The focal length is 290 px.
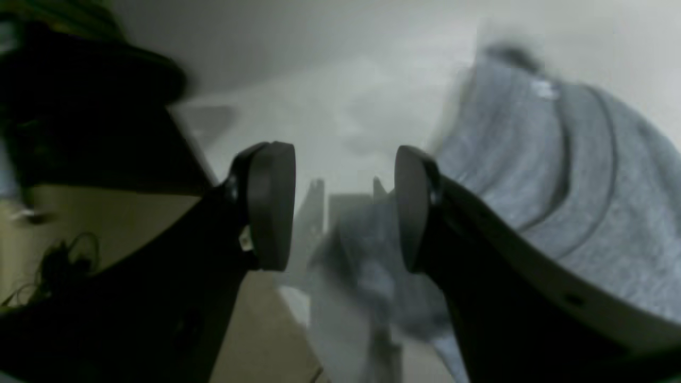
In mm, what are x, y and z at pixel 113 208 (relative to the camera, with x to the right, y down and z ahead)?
(-1210, 90, 1539)

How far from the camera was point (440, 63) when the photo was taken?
8.79 inches

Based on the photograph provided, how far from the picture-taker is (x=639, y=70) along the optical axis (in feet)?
0.573

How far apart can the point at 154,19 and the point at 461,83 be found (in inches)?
15.30

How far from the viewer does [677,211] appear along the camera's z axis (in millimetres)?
164

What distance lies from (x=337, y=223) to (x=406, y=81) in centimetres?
12.8

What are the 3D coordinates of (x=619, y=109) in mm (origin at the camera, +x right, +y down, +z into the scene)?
(172, -51, 178)

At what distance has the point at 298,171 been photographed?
0.268 m

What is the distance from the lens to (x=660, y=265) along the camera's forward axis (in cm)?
16.6

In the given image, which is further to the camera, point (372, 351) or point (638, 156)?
point (372, 351)

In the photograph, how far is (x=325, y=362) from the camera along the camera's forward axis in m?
0.245

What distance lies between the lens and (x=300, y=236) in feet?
0.860

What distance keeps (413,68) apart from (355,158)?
0.084 m

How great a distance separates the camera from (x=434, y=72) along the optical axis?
0.737 ft

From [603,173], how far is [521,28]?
0.112 metres

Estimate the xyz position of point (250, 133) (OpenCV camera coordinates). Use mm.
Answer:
(-91, -59, 294)

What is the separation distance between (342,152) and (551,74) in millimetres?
157

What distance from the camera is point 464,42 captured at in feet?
0.714

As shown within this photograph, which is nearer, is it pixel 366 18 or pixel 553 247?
pixel 553 247

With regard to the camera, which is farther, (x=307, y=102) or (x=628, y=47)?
(x=307, y=102)

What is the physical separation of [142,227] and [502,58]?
5.495 feet
